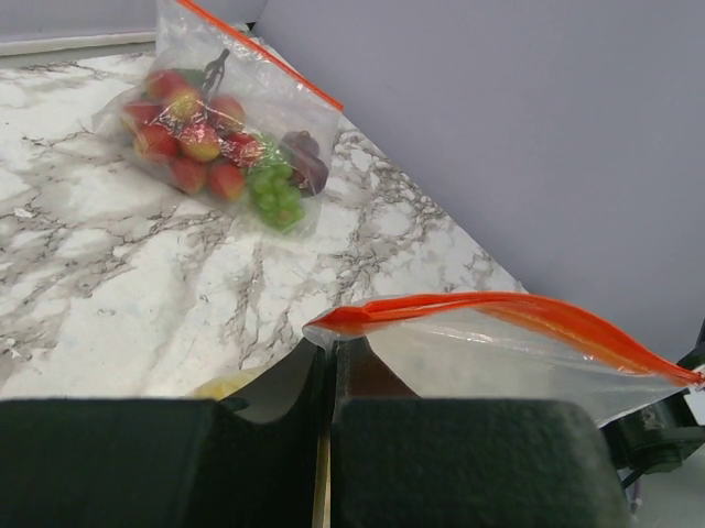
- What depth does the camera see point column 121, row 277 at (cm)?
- approx. 35.1 centimeters
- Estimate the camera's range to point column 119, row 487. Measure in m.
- approx. 0.030 meters
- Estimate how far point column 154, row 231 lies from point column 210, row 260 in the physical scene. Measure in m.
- approx. 0.056 meters
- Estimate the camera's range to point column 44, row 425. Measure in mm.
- approx. 32 millimeters
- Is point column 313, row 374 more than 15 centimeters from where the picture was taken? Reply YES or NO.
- NO
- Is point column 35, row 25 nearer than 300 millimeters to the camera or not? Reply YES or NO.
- NO
